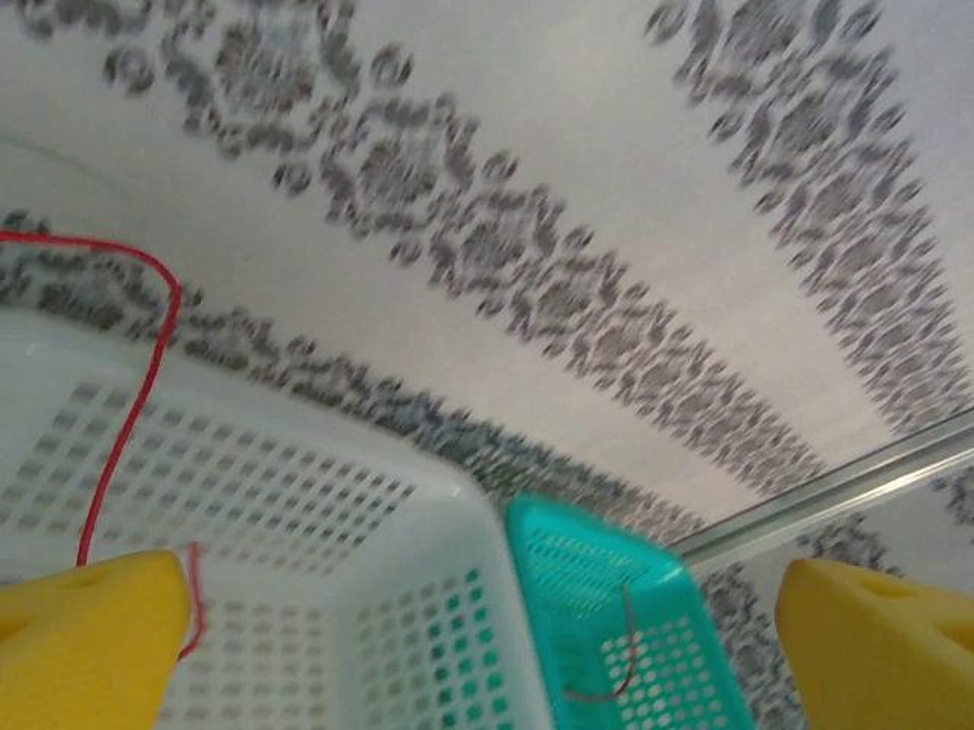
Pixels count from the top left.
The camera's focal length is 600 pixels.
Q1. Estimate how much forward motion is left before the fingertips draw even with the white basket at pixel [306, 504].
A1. About 0.162 m.

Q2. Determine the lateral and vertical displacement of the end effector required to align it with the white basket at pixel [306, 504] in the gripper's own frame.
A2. 0.085 m to the left and 0.114 m down.

